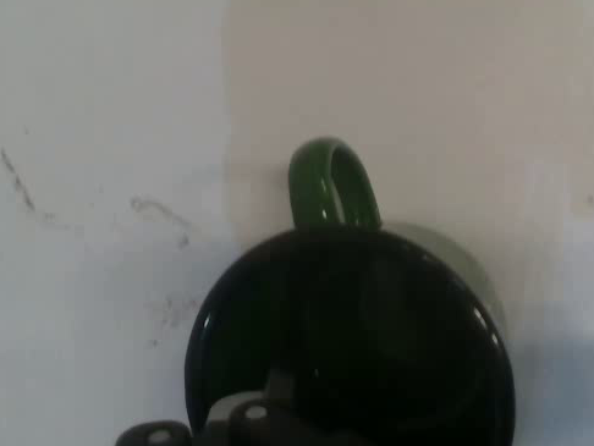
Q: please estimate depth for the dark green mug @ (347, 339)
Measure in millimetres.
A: I'd say 255 mm.
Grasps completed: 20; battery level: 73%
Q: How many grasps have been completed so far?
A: 20 grasps have been completed.
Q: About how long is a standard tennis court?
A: About 24 metres (78 feet).
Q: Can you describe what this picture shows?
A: A dark green mug with a handle is seen from above on a pale, marked surface, with part of a dark gripper at the bottom edge.
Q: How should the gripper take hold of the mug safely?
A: Grip it gently but firmly by the handle or rim and keep it upright, since it may chip or break if dropped.
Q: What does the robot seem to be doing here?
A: It seems to be reaching for a mug, probably to pick it up.
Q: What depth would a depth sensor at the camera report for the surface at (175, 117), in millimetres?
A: Looks like 288 mm.
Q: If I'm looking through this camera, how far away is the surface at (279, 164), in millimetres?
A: The camera is 278 mm from the surface at (279, 164).
